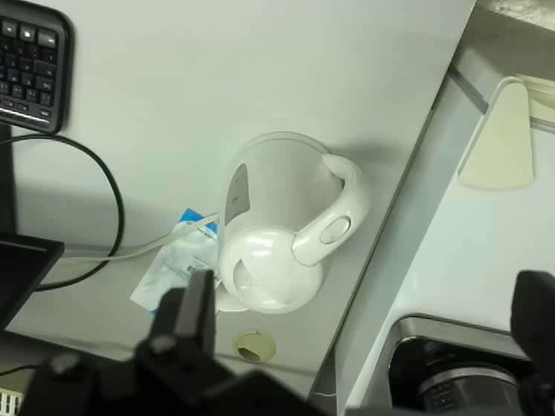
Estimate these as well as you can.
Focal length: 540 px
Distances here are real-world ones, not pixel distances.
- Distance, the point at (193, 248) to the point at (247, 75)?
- 28.7 centimeters
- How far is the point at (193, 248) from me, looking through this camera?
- 85.8 centimeters
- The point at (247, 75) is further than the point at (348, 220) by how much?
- 18.4 centimeters
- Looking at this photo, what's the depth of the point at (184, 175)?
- 80.7 centimeters
